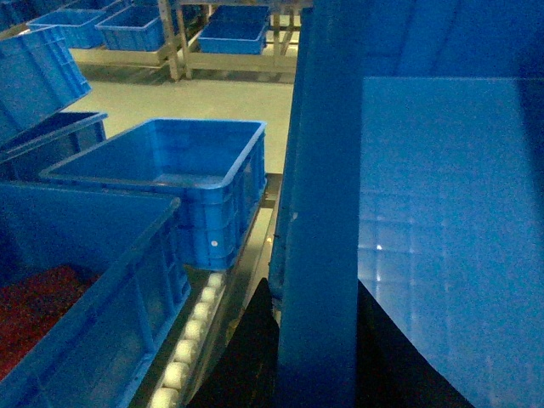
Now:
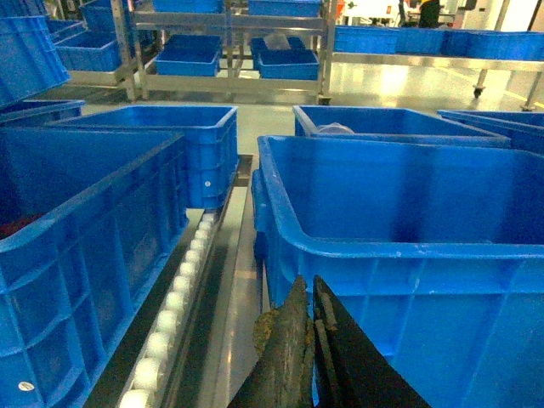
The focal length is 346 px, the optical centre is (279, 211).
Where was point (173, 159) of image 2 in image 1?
[164, 239]
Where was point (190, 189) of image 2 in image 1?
[195, 246]
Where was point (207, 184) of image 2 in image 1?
[214, 243]
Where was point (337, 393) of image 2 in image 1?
on the gripper
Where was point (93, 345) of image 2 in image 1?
out of view
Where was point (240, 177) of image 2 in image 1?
[268, 198]
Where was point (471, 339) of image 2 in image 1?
out of view
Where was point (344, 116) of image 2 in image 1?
hidden
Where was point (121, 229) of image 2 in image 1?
[66, 389]
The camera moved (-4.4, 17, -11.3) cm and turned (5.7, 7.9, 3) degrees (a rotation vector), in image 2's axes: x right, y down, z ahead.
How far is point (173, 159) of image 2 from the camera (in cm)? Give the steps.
In image 1: (164, 239)
Lens distortion: small
With the camera's turn undone = (164, 239) rotated by (-5.7, -7.9, -3) degrees = (109, 285)
Shift in y = 285 - 159 = 126 px
Pixels from centre = 285 - 211 = 74 px
Depth = (focal length * move down - pixels from centre * move ahead) / shift = (346 * 17 - 74 * (-11.3)) / 126 = (5882 - (-836.2)) / 126 = 6718.2 / 126 = 53.3 cm
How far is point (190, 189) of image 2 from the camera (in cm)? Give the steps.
In image 1: (195, 246)
Lens distortion: small
With the camera's turn undone = (195, 246) rotated by (-5.7, -7.9, -3) degrees = (144, 290)
Shift in y = 290 - 189 = 101 px
Pixels from centre = 290 - 211 = 79 px
Depth = (focal length * move down - pixels from centre * move ahead) / shift = (346 * 17 - 79 * (-11.3)) / 101 = (5882 - (-892.7)) / 101 = 6774.7 / 101 = 67.1 cm
